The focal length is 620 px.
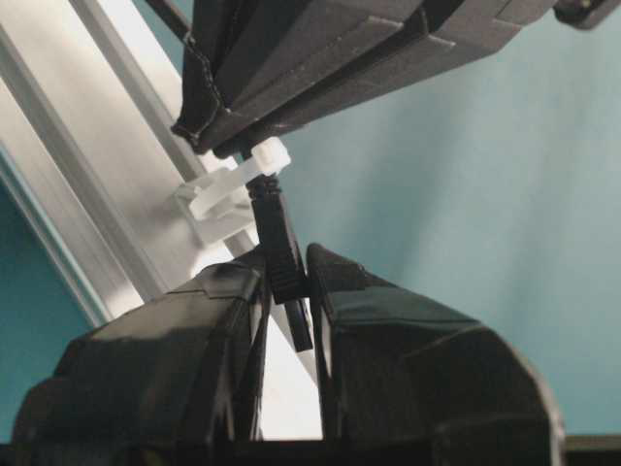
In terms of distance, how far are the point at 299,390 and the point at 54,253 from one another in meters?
0.08

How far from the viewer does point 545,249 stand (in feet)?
0.89

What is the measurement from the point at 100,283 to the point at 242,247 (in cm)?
4.3

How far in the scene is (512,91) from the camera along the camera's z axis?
29.3 cm

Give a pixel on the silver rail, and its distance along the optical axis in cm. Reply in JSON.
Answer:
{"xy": [88, 165], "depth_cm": 17.3}

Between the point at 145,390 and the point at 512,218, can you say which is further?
the point at 512,218

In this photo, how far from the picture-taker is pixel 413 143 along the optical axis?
0.26 m

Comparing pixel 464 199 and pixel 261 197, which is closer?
pixel 261 197

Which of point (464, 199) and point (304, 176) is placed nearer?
point (304, 176)

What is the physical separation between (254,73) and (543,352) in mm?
199

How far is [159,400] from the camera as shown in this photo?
0.208 feet

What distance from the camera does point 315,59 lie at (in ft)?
0.35

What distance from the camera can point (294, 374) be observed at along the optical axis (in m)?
0.18

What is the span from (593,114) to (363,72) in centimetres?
24.1

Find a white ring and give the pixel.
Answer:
[225, 190]

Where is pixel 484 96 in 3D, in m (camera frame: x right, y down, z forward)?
(0.086, -0.061, 0.285)

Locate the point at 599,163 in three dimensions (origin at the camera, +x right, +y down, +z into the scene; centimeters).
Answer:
(14.8, -3.2, 30.4)

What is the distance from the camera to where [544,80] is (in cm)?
30.5

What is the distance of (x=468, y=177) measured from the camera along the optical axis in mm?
266
